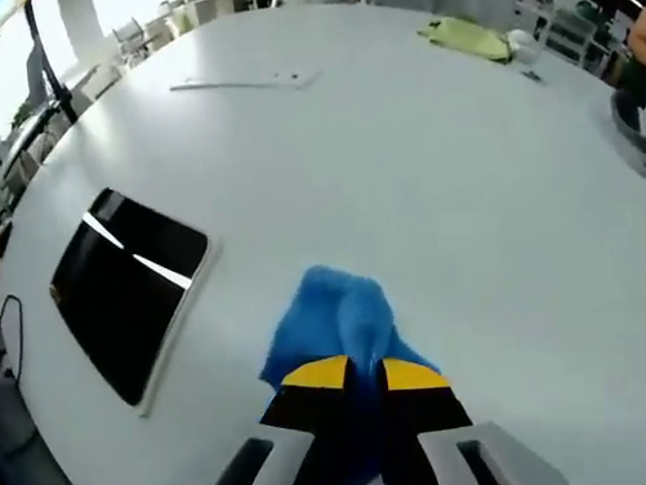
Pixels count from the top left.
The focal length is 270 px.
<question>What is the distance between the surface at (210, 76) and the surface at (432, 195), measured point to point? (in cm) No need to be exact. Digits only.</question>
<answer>43</answer>
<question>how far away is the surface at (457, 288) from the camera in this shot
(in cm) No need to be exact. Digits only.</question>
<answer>17</answer>
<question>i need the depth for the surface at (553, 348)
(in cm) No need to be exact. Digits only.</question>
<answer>14</answer>
